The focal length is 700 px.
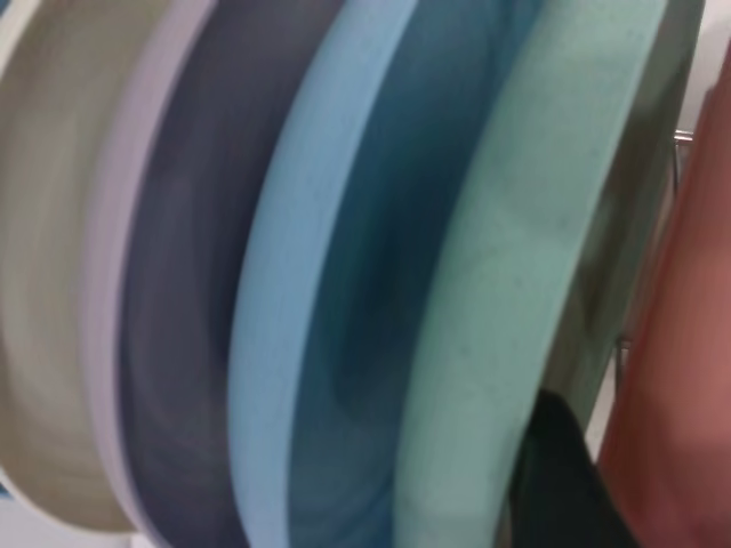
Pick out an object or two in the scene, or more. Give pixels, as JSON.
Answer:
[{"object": "pink plate", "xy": [687, 376]}, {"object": "green plate", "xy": [504, 296]}]

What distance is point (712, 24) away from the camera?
0.865 ft
